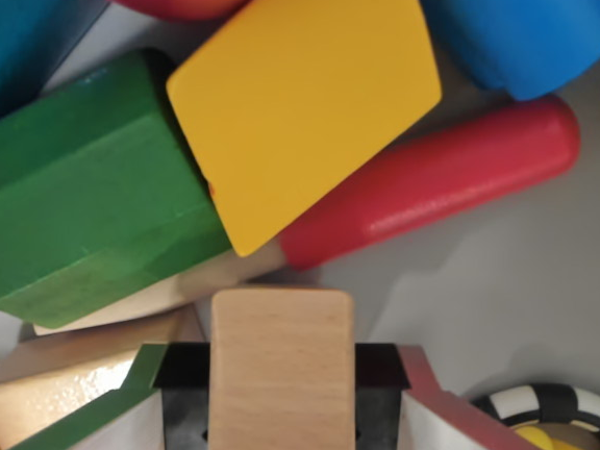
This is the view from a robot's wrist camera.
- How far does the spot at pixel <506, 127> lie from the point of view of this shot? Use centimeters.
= 10.4
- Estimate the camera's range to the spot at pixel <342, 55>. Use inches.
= 2.9
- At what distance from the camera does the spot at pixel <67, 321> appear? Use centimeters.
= 9.5
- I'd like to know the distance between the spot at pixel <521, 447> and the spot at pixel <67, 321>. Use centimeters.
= 7.6
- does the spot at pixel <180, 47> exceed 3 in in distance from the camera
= Yes.
